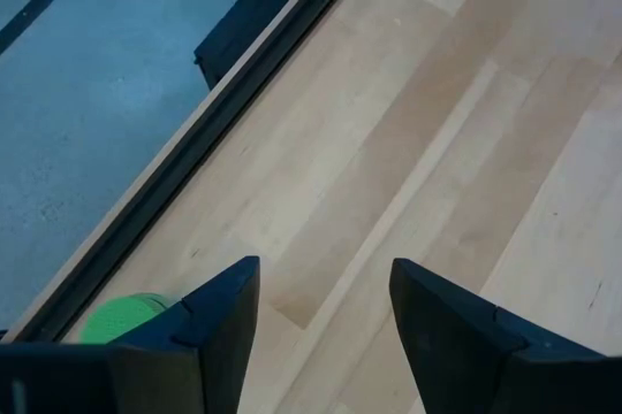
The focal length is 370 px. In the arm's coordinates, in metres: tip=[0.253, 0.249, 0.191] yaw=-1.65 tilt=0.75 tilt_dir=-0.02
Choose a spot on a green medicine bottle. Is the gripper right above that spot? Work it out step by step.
Green medicine bottle: pixel (124, 319)
Spot straight below the gripper: (322, 331)
Error right in the image ≈ -0.106 m
Error up in the image ≈ -0.001 m
Image right, in the arm's axes = (cos(yaw), sin(yaw)) = (cos(-1.65), sin(-1.65)) = (-0.079, -0.997)
Image up, in the arm's axes = (-sin(yaw), cos(yaw)) = (0.997, -0.079)
Move = error right × image right + error up × image up = -0.106 × (-0.079, -0.997) + (-0.001) × (0.997, -0.079) = (0.007, 0.106) m
New position = tip + move = (0.253, 0.249) + (0.007, 0.106) = (0.260, 0.355) m
Length of the move = √(0.007² + 0.106²) = 0.106 m
Lined up (within 0.02 m)? 0.106 ≥ 0.02, so no
